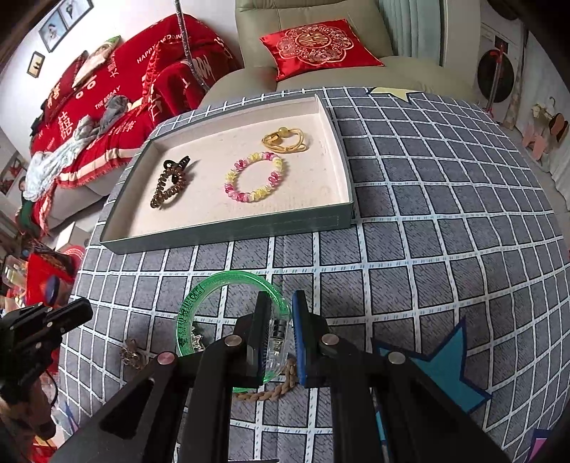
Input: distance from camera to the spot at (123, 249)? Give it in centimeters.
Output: 22.1 centimeters.
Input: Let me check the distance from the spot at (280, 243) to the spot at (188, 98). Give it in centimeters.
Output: 82.2 centimeters.
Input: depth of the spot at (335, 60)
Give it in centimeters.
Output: 56.5 centimeters.
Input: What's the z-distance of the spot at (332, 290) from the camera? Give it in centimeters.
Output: 16.2 centimeters.
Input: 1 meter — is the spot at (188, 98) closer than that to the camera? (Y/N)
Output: Y.
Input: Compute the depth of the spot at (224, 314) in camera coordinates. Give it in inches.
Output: 6.7 inches.
